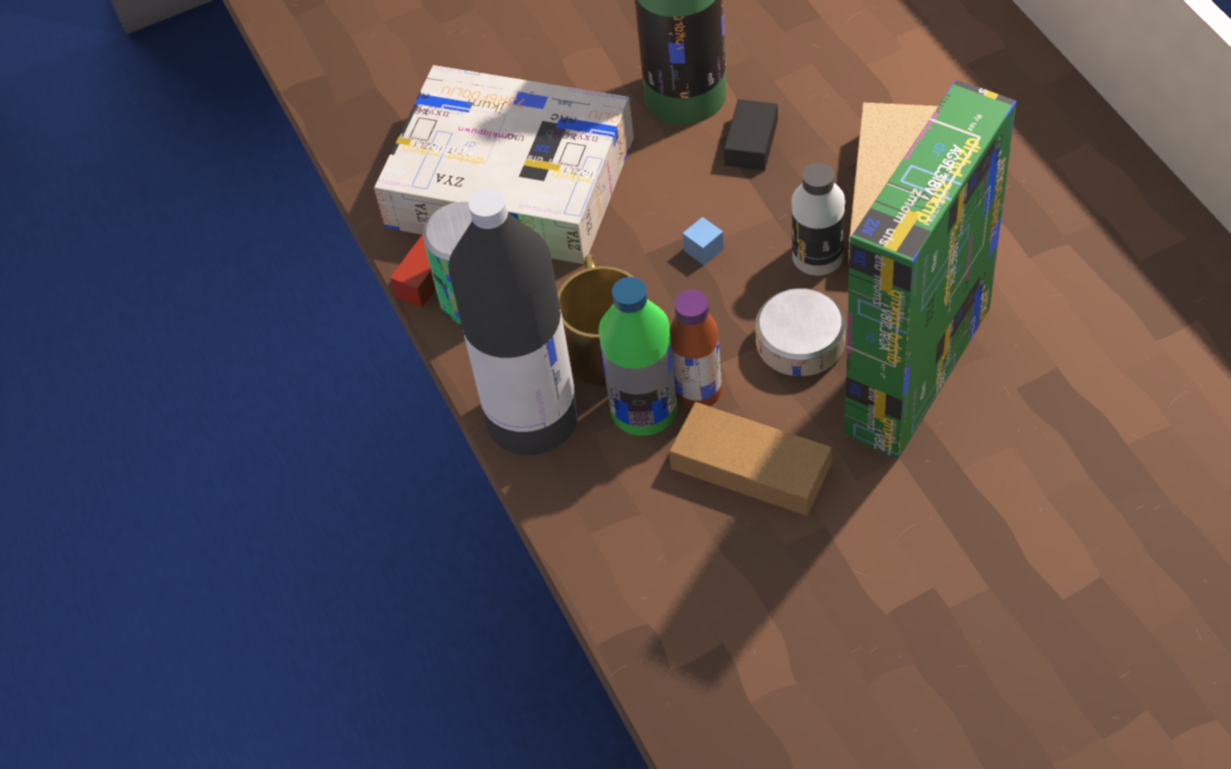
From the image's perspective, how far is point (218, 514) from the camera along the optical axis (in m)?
2.882

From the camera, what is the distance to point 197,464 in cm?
293.8

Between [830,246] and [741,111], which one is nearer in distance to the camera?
[830,246]

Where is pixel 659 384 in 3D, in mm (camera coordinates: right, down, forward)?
(40, 0, 1722)

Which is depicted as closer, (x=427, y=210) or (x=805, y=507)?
(x=805, y=507)

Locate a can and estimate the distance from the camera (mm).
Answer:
(800,332), 1791 mm

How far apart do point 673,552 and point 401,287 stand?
40.1 cm

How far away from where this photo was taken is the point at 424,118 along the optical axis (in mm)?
1952

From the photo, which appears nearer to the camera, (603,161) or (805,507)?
(805,507)

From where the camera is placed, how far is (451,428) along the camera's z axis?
9.641 feet

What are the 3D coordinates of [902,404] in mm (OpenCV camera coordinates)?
(252, 17, 1669)

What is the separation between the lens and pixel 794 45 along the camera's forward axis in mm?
2057

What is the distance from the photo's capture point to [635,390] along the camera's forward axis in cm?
172.0

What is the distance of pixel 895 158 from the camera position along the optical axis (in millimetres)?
1890

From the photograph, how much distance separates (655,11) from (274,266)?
1425mm

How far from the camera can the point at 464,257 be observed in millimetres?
1585

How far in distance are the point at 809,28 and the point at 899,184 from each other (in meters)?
0.563

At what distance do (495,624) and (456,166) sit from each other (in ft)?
3.277
